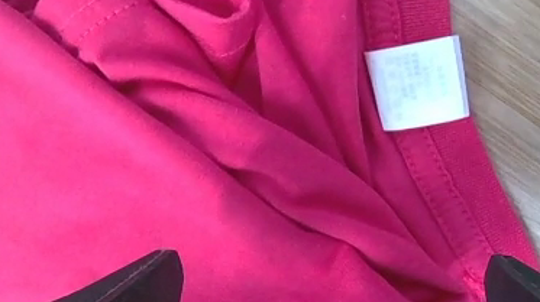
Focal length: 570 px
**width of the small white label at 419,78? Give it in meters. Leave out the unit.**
0.027

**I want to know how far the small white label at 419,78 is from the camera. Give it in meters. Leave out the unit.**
0.169

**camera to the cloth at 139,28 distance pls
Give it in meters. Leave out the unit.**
0.169

